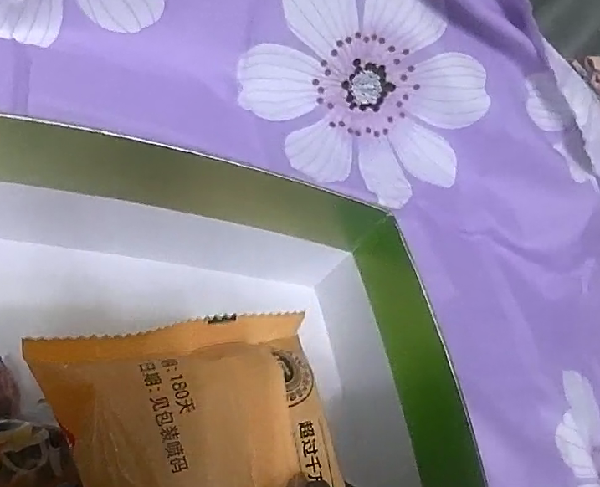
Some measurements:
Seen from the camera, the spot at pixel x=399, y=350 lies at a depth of 24 cm.
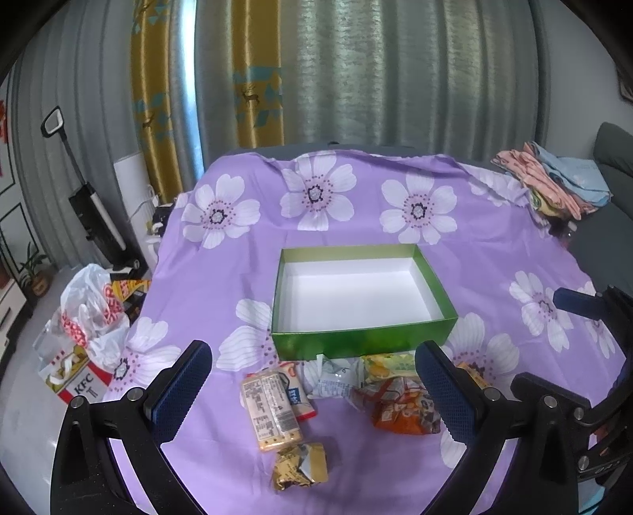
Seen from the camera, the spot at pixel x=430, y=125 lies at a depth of 88 cm.
